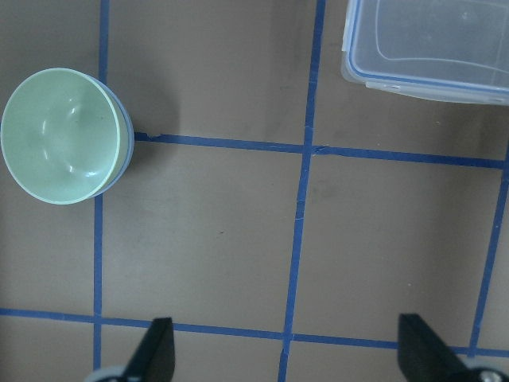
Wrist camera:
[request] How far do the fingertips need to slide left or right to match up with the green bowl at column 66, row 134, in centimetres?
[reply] For the green bowl at column 66, row 134: 23.6 cm left.
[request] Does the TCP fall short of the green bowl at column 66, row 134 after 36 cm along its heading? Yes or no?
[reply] no
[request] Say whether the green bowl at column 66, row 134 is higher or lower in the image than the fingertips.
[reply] In the image, the green bowl at column 66, row 134 appears higher than the fingertips.
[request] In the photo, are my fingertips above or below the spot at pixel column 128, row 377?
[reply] In the photo, the fingertips are above the spot at pixel column 128, row 377.
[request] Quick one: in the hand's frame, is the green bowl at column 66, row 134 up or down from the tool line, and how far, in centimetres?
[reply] Go 9.3 cm up.
